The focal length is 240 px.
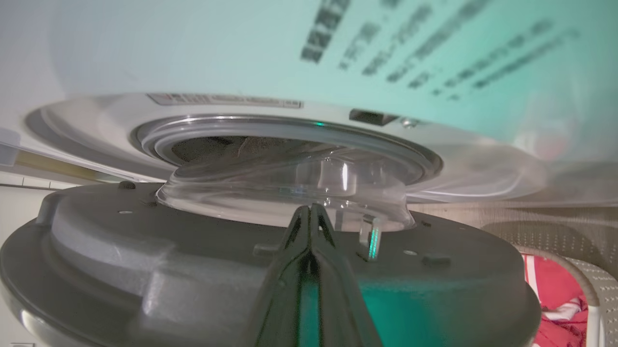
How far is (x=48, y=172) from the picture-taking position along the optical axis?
36.4cm

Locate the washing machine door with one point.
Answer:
(145, 270)
